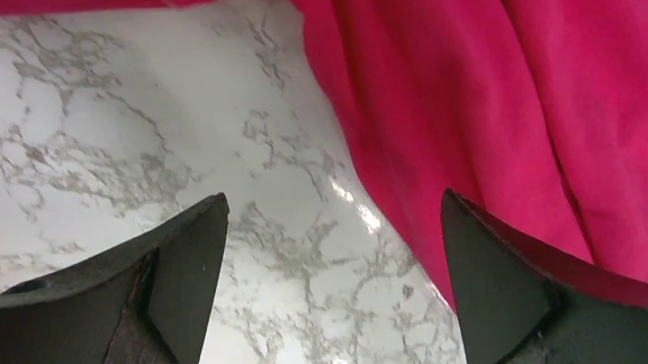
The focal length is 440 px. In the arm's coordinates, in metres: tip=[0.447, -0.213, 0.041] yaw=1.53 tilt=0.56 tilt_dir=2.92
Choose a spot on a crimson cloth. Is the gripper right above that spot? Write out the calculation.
Crimson cloth: at (496, 32)
Where the gripper would land: (325, 175)
Gap right in the image ≈ 0.052 m
Gap up in the image ≈ 0.055 m
Image right, in the arm's axes = (cos(yaw), sin(yaw)) = (cos(1.53), sin(1.53)) = (0.041, 0.999)
Image up, in the arm's axes = (-sin(yaw), cos(yaw)) = (-0.999, 0.041)
Move = gap right × image right + gap up × image up = 0.052 × (0.041, 0.999) + 0.055 × (-0.999, 0.041) = (-0.053, 0.054) m
Target = tip + move = (0.447, -0.213) + (-0.053, 0.054) = (0.394, -0.159) m
Distance to move = √((-0.053)² + 0.054²) = 0.076 m
Lined up (within 0.02 m)? 0.076 ≥ 0.02, so no
